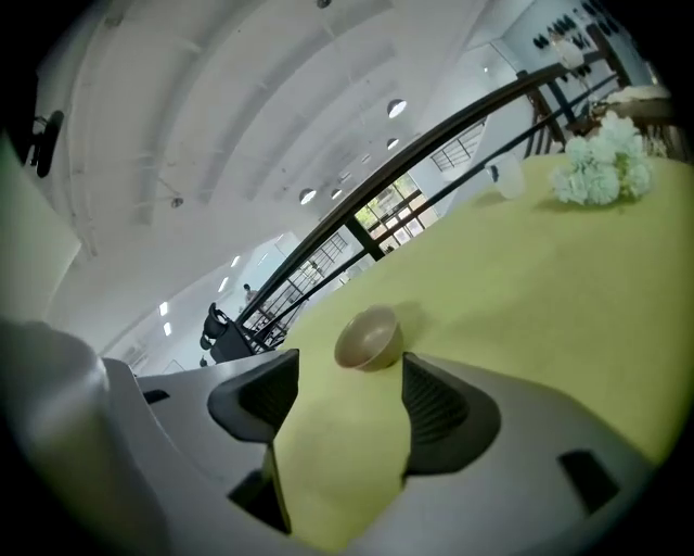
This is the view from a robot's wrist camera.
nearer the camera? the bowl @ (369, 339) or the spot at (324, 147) the bowl @ (369, 339)
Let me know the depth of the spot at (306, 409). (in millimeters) 235 millimeters
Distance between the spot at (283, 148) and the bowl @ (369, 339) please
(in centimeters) 458.2 centimeters
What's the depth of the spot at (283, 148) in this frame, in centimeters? 318.6 centimeters
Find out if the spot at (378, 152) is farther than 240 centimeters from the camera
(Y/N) Y
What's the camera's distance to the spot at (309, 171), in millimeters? 4546 millimeters
